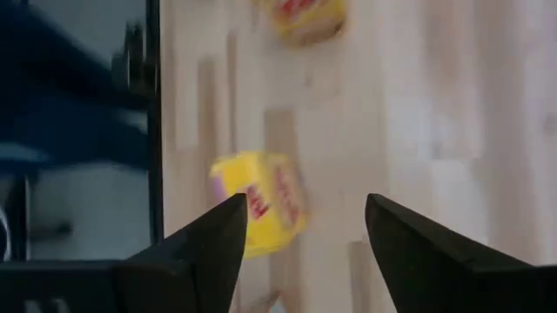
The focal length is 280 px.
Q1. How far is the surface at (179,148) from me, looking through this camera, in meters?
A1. approx. 0.358 meters

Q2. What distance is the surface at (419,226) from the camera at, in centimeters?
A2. approx. 7.7 centimeters

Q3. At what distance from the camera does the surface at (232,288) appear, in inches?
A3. approx. 3.5 inches

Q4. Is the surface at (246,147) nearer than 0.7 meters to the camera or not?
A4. yes

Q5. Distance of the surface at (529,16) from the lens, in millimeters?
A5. approx. 261 millimeters

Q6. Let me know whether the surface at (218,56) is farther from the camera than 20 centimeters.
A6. yes

